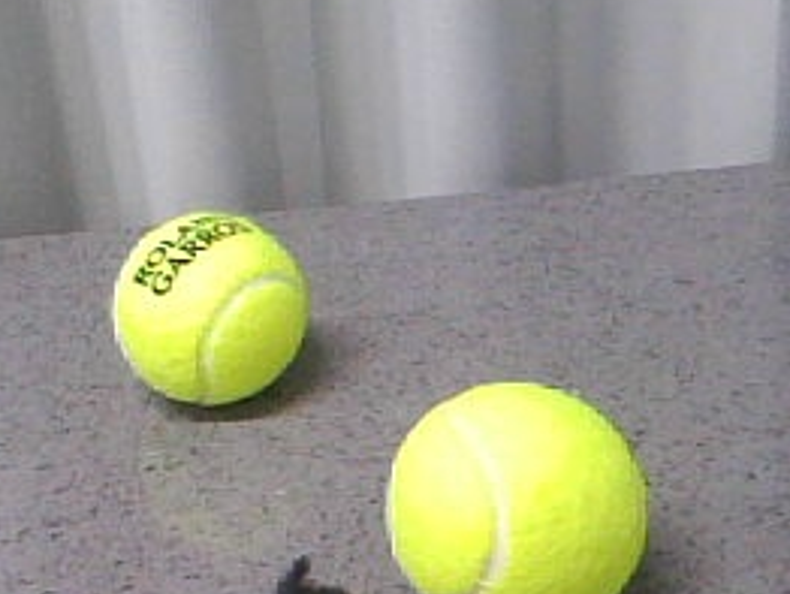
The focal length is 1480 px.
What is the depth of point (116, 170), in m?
0.708
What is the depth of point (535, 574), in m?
0.364
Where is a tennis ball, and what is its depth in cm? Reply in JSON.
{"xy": [514, 511], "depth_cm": 36.2}
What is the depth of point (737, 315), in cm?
54.1
